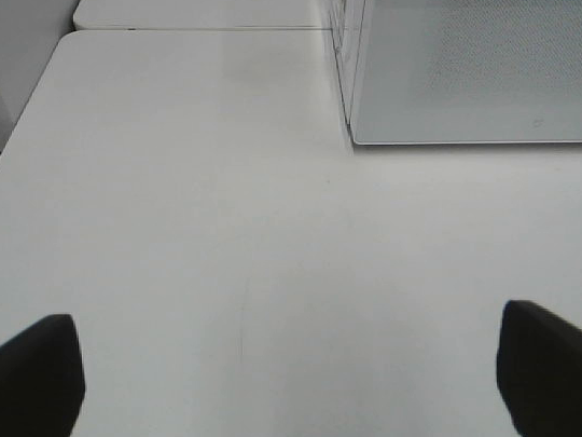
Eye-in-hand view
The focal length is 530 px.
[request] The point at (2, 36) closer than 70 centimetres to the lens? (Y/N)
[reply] Y.
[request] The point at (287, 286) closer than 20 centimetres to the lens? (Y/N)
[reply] N.
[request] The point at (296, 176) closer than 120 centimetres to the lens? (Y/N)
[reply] Y.
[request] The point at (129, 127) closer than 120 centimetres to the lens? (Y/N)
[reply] Y.
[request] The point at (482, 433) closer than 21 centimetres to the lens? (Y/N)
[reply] N.
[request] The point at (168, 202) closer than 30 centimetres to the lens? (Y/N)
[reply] N.
